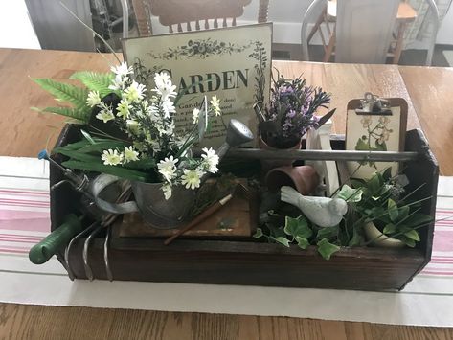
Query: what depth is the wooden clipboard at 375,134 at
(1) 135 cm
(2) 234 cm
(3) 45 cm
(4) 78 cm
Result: (1)
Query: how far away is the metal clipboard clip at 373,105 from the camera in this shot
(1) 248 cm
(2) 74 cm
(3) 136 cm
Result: (3)
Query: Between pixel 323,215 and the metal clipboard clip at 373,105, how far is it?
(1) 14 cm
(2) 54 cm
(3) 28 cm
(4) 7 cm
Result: (3)
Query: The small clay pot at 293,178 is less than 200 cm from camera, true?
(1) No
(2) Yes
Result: (2)
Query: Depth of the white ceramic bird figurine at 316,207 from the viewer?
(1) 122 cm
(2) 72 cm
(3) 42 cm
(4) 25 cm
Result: (1)
